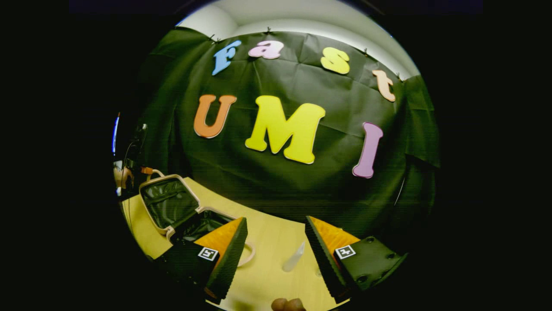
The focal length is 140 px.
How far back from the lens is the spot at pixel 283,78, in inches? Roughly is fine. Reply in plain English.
27 inches.
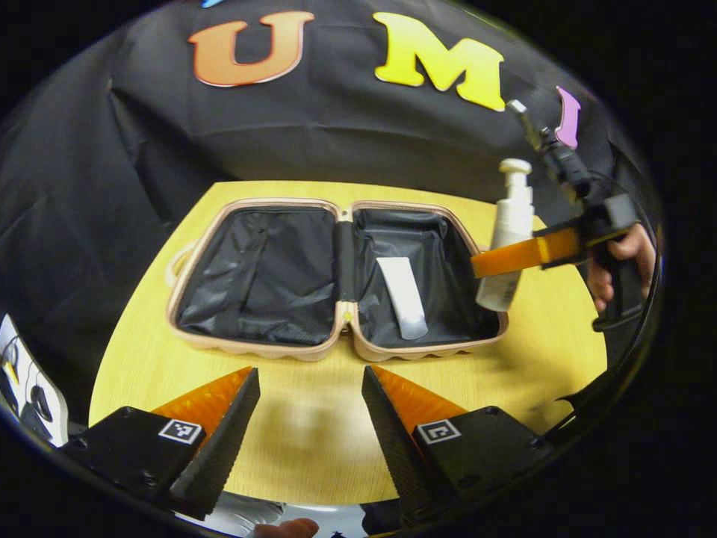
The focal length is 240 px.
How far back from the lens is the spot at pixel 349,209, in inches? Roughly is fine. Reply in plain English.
15 inches.
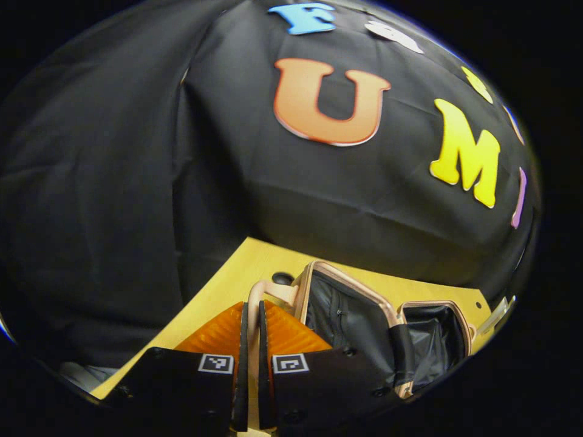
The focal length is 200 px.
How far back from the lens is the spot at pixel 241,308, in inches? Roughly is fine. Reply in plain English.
5 inches.
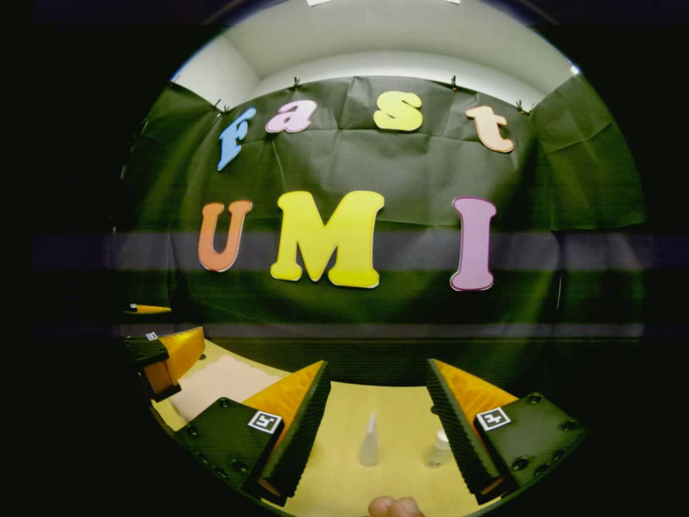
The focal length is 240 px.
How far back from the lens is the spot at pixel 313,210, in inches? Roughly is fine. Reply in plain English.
32 inches.
